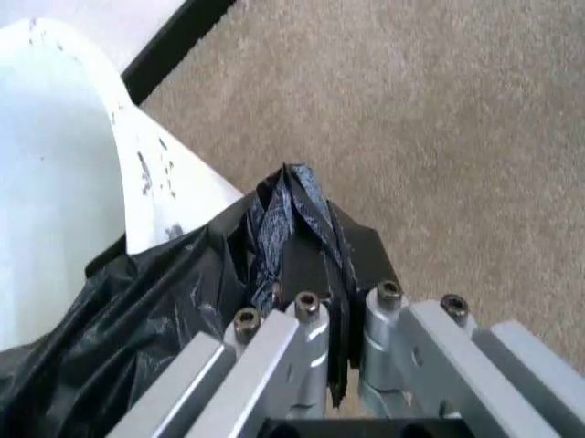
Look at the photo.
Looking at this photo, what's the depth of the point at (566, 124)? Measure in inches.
12.0 inches
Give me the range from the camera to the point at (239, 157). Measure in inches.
17.5 inches
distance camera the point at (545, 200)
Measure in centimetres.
30.2 centimetres
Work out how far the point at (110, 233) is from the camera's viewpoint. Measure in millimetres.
346 millimetres
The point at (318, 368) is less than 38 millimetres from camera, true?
No
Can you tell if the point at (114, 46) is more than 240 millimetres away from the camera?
Yes
